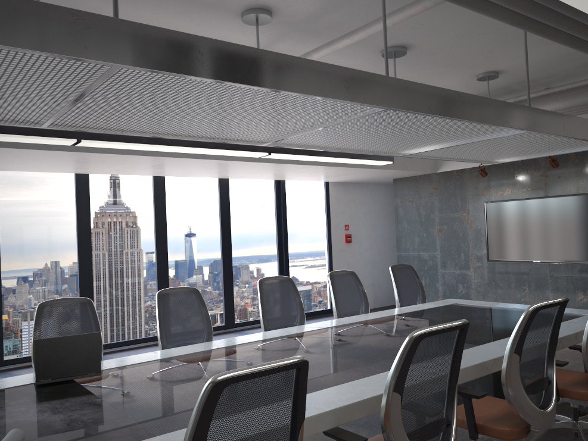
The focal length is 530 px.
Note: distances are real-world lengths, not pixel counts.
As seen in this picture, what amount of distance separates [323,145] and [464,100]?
4.18 ft

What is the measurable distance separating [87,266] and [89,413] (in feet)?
17.2

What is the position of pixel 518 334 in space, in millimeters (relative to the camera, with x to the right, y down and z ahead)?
(1186, 602, 2805)

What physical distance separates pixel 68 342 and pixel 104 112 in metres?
1.38

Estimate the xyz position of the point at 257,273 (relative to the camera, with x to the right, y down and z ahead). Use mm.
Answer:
(-642, 922, 9173)

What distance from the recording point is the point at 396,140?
4.38 meters

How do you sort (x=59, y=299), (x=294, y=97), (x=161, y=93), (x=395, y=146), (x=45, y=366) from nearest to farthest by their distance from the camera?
(x=161, y=93)
(x=294, y=97)
(x=45, y=366)
(x=59, y=299)
(x=395, y=146)

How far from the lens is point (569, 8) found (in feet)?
10.0

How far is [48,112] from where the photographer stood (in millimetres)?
2932

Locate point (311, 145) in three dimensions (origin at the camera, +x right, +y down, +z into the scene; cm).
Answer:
(15, -63, 445)

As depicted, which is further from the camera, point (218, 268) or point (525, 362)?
point (218, 268)

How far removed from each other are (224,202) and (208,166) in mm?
1730

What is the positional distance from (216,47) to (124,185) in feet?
19.0

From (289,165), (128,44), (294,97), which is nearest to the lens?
(128,44)

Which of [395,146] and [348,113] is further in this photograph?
[395,146]

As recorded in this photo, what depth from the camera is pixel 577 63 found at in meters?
5.99

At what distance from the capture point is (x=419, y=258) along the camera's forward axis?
955cm

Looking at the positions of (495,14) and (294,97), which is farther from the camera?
(495,14)

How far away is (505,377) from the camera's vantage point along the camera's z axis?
284 cm

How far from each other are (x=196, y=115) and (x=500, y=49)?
3.64 m

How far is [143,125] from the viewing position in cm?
339

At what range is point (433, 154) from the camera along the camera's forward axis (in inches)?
210

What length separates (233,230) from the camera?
8.92 meters
